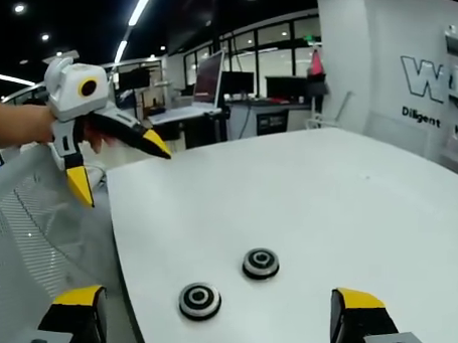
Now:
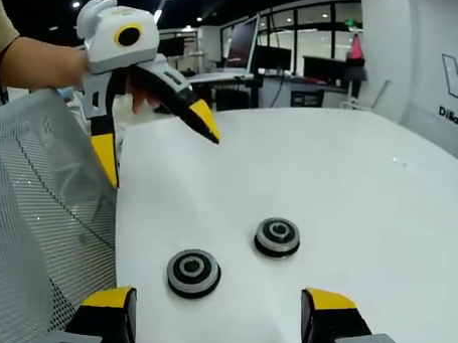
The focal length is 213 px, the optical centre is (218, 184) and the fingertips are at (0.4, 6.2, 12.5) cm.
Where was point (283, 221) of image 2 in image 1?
[263, 250]
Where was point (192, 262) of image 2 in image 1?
[198, 292]
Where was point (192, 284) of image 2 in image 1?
[201, 309]
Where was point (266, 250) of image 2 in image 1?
[253, 275]
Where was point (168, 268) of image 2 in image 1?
[179, 298]
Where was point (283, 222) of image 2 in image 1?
[264, 251]
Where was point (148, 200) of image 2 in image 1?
[144, 243]
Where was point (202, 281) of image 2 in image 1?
[208, 307]
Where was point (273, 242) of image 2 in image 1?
[258, 269]
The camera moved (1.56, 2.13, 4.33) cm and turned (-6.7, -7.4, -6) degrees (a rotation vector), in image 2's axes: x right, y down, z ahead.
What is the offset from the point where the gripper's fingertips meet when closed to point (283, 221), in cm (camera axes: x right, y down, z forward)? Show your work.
Same point in image 1: (263, 250)
Lens distortion: too large to triangulate
Depth by eye: about 20.1 cm
Right of the camera: about 6.3 cm
Down from the camera: about 3.6 cm
From the fingertips = (right, down, depth) - fingertips = (6.3, 3.6, 20.1) - (0.4, 6.2, 12.5) = (5.9, -2.6, 7.6) cm
Is that point where the fingertips would close? no
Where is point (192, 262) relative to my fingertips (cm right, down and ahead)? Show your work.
Same point in image 1: (198, 292)
Lens distortion: too large to triangulate
Depth by eye: about 16.4 cm
Right of the camera: about -2.1 cm
Down from the camera: about 6.3 cm
From the fingertips = (right, down, depth) - fingertips = (-2.1, 6.3, 16.4) - (0.4, 6.2, 12.5) = (-2.5, 0.1, 3.9) cm
Is that point where the fingertips would close? no
